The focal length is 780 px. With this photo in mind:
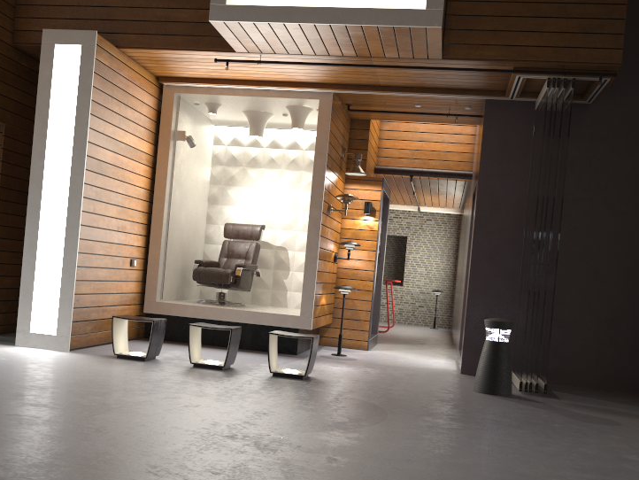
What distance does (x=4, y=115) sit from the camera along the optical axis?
814 cm

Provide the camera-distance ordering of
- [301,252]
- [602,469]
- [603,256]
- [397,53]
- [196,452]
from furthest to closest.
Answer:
1. [301,252]
2. [603,256]
3. [397,53]
4. [602,469]
5. [196,452]

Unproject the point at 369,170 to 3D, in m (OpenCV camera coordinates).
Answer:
(0.69, -0.96, 10.98)

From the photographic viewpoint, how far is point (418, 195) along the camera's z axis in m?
14.1

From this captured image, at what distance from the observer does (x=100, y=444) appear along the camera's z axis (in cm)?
386

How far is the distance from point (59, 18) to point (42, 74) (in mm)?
879

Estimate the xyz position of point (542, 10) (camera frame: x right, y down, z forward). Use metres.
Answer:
(2.03, -2.10, 7.38)

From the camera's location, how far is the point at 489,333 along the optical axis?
7.27 metres

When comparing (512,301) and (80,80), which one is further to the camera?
(512,301)

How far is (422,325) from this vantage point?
18.1 m

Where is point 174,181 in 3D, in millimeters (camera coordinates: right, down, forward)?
(-1748, -698, 9439)

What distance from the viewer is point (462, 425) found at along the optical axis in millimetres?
5404

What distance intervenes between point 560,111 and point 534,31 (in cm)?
79

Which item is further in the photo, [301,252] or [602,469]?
[301,252]

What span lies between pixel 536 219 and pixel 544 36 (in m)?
1.72

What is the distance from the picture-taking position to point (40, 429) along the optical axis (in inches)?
159

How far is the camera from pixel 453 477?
3.89 meters

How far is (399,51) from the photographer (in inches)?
290

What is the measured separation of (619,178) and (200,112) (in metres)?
5.12

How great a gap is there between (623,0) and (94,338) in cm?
598

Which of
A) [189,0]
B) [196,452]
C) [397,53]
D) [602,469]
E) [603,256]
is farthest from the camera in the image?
[603,256]

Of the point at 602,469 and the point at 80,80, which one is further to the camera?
the point at 80,80

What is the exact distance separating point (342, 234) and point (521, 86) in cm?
341
